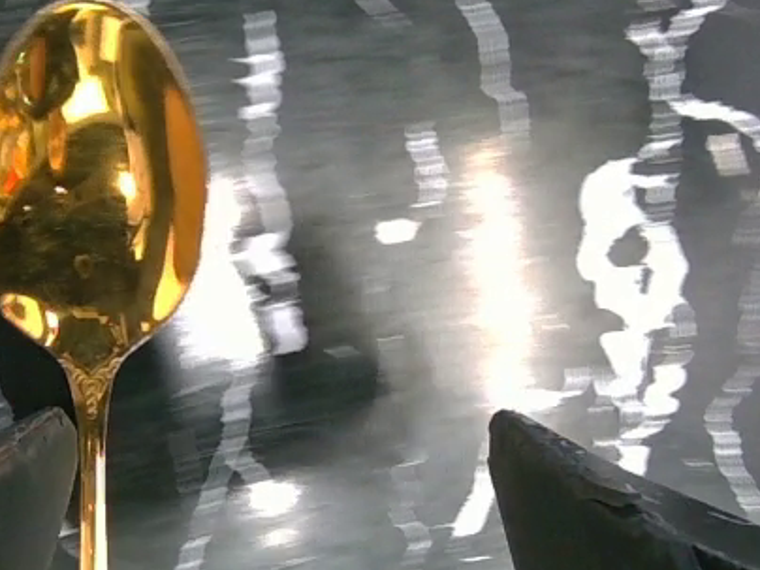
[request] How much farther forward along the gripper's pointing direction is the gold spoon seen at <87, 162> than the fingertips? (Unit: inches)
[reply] 1 inch.
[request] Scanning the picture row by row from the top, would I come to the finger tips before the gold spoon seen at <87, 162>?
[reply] No.
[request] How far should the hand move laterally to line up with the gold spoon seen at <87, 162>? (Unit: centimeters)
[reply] Left: 3 centimeters.
